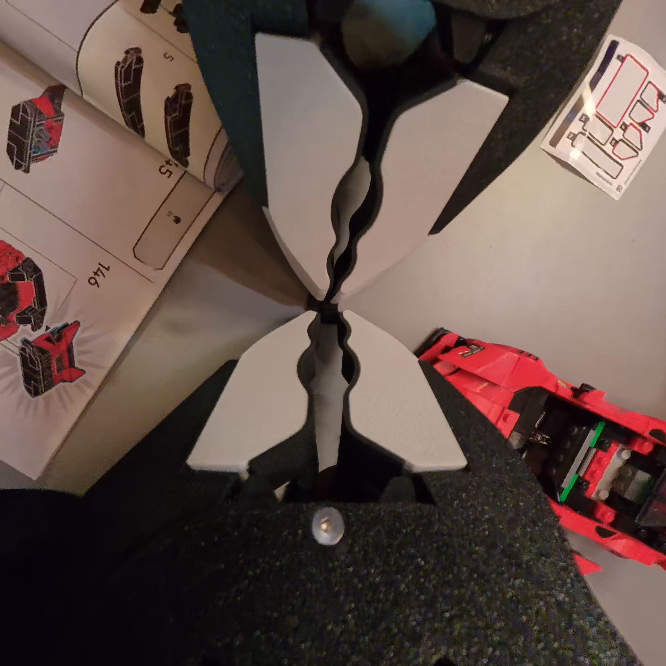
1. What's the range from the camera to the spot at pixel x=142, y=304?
approximately 14.3 centimeters
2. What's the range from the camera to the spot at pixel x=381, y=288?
approximately 15.0 centimeters
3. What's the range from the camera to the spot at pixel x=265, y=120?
approximately 7.2 centimeters
